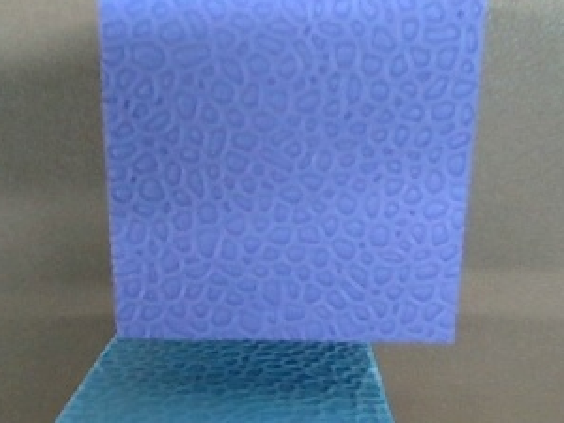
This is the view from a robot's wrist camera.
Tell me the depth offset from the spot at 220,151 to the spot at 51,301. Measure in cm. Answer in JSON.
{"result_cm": 7.0}

